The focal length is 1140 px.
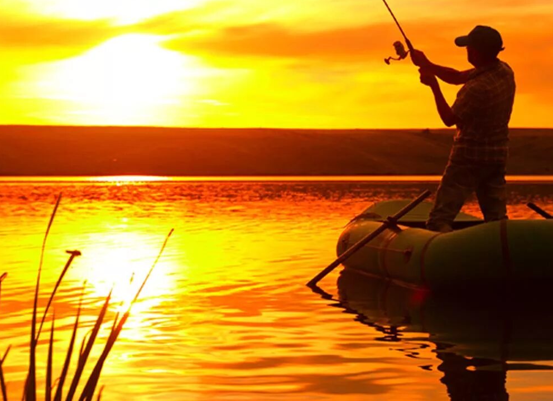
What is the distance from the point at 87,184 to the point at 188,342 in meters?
53.3

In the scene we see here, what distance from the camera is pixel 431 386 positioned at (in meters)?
8.50

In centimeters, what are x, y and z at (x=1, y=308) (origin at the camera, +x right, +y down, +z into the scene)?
(-306, 120, 1264)

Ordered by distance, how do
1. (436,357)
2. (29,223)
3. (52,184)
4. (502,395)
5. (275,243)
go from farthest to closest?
1. (52,184)
2. (29,223)
3. (275,243)
4. (436,357)
5. (502,395)

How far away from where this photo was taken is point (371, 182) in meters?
66.0

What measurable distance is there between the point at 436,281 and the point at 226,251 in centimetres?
730

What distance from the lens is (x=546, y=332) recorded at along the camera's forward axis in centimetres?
1143

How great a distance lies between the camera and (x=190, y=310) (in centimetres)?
1275

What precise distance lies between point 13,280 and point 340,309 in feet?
15.6

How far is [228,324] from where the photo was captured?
11697 millimetres

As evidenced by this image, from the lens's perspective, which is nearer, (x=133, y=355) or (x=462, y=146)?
(x=133, y=355)

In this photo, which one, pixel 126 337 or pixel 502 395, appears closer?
pixel 502 395

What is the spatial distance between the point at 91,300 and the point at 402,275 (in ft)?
13.0

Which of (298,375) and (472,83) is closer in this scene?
(298,375)

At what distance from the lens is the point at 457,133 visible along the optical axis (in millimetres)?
13886

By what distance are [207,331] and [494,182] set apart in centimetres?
445

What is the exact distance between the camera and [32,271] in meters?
16.3

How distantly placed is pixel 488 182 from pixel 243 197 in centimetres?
3042

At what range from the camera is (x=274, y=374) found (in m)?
8.93

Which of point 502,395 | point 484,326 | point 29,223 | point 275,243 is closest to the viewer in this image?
point 502,395

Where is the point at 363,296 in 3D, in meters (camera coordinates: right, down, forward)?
(1.08, 1.20, 14.36)

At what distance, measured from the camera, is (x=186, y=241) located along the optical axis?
22.3 metres

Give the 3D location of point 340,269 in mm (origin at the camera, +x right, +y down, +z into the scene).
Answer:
(999, 1089, 18112)
